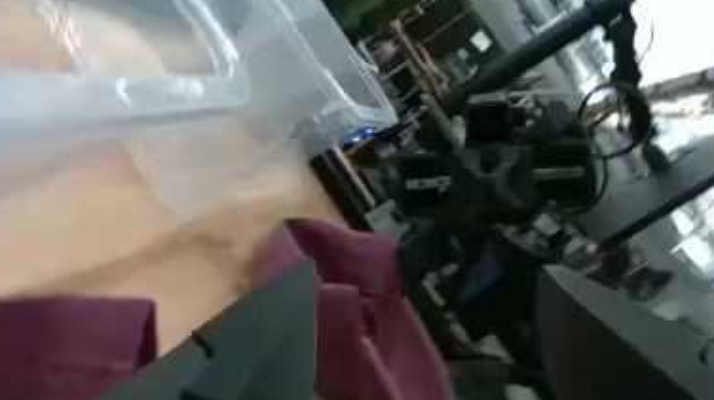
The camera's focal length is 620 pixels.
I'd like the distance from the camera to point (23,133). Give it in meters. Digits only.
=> 0.115
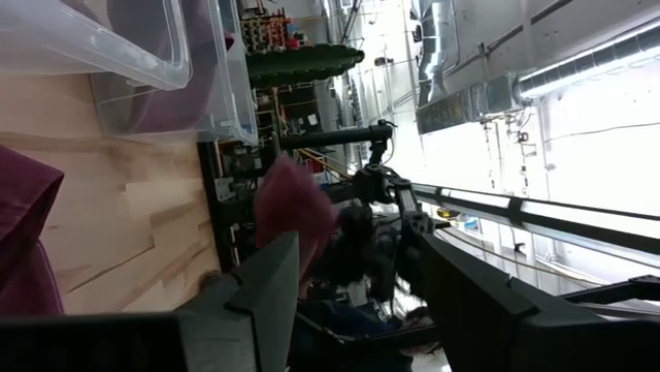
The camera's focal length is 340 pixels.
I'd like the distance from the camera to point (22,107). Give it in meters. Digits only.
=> 0.230
